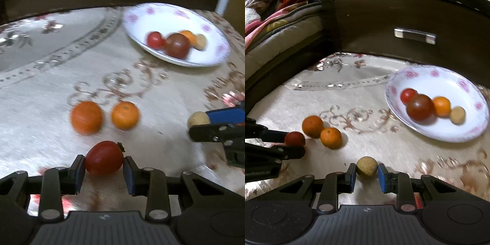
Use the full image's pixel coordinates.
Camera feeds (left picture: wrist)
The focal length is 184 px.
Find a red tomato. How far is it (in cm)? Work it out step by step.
Pixel: (103, 158)
Edges: (102, 175), (106, 140)
Span in the image = √((106 - 102)² + (175 - 140)²) = 35 px
Physical span ≈ 2.9 cm
Depth = focal length × physical span / span in the image = 184 × 2.9 / 35 = 15.2 cm
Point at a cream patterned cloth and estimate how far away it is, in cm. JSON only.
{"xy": [16, 103], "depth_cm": 20.9}
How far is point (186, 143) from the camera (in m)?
0.188
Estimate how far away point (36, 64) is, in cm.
24.7
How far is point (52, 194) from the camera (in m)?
0.075
